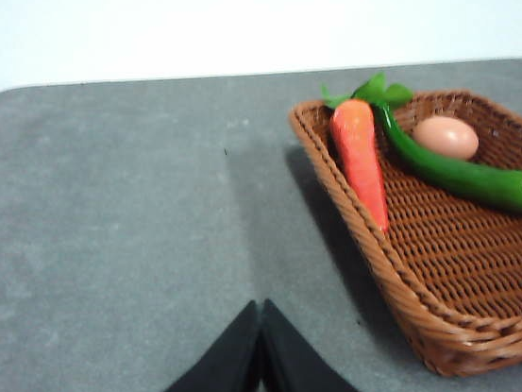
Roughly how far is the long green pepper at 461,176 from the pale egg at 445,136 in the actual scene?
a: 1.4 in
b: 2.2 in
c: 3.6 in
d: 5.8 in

b

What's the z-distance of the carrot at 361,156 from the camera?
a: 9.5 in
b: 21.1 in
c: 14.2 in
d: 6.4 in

c

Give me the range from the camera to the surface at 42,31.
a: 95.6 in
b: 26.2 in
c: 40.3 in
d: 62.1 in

b

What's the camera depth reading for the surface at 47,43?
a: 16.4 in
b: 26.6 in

b

